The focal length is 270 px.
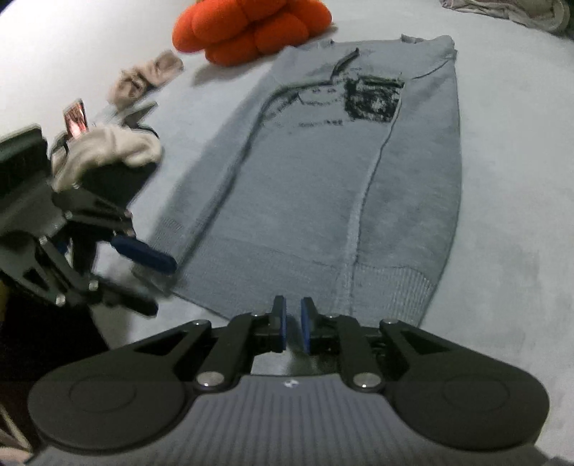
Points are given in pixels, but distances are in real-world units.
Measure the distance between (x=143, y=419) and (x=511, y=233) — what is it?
0.678ft

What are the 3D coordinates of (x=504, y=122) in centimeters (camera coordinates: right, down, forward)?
(21.7, -11.4, 18.2)

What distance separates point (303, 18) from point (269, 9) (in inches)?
3.26

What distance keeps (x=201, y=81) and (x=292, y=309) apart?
0.594 m

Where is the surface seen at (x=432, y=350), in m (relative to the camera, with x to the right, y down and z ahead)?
(0.043, 0.035, 0.067)

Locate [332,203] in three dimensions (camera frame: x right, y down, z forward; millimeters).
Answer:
(31, -23, 187)

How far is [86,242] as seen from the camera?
0.160 m

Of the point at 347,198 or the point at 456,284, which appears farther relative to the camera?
the point at 347,198

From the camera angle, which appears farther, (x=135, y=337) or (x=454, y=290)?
(x=135, y=337)

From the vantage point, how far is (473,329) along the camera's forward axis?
11.5 centimetres

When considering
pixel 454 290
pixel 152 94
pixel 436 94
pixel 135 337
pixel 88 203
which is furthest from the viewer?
pixel 152 94

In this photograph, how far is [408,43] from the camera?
1.102 ft

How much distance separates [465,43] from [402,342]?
525 mm

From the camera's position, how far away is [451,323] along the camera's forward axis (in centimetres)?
12.3

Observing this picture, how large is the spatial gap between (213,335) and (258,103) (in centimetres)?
30.2

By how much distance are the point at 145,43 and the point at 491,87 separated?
192.8 cm

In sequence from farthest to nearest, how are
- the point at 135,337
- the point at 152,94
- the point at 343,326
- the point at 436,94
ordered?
the point at 152,94
the point at 436,94
the point at 135,337
the point at 343,326

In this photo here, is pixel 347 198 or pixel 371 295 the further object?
pixel 347 198

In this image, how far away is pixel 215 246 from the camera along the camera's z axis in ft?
0.658

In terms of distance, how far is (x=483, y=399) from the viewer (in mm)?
39

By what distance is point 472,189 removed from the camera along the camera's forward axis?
162 millimetres

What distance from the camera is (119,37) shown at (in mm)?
1082

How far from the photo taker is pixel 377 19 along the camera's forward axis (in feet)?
1.585
